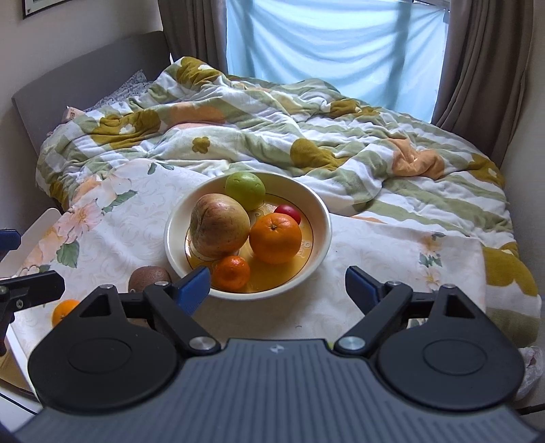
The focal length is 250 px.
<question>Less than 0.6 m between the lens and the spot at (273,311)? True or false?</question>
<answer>true</answer>
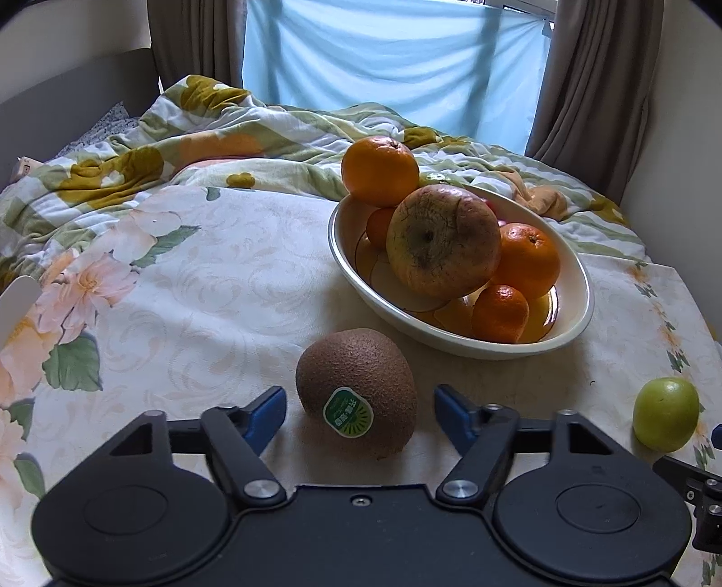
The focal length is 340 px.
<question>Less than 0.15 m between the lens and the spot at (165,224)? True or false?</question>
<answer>false</answer>
